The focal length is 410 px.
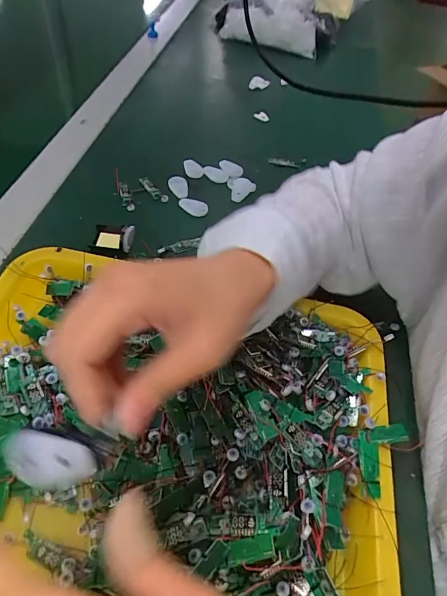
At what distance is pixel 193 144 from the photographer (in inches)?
30.39

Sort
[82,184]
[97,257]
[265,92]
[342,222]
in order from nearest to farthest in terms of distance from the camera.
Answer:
1. [342,222]
2. [97,257]
3. [82,184]
4. [265,92]

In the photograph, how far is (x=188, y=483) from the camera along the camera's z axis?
0.270 m

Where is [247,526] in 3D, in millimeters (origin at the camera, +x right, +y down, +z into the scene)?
(15, 140, 251)

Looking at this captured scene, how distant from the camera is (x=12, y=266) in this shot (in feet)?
1.169

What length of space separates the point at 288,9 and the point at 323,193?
609mm

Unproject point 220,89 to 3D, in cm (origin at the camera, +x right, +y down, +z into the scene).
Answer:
(-0.4, -35.2, 69.0)

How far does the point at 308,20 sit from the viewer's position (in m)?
0.758

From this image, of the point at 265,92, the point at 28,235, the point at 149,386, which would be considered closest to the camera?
the point at 149,386

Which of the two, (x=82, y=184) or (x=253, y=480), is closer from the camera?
(x=253, y=480)

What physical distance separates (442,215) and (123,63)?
23.46 inches

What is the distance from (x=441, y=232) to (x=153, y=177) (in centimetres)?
59.1

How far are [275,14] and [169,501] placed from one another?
816 mm

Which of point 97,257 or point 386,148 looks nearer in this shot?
point 386,148

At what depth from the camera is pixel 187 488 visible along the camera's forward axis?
269mm

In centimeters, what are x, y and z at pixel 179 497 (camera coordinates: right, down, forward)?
(-2.9, 13.0, 26.7)

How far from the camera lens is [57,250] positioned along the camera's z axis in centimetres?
37.7

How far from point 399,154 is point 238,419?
0.721 ft

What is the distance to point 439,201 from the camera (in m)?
0.269

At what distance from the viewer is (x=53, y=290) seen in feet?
1.173

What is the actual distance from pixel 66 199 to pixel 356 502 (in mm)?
393

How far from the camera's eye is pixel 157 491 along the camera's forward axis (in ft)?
0.865

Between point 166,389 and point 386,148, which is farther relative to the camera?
point 386,148
